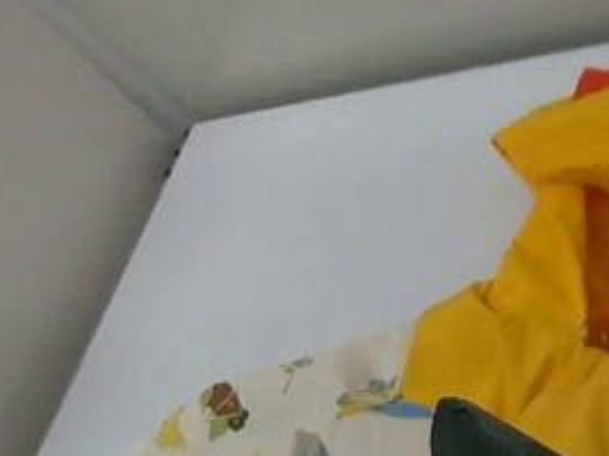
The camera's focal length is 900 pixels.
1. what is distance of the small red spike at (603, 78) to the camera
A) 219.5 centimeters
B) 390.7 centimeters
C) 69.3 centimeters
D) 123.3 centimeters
C
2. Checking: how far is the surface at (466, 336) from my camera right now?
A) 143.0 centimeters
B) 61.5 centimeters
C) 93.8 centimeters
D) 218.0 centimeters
B
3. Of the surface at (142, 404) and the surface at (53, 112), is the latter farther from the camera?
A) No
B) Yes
B
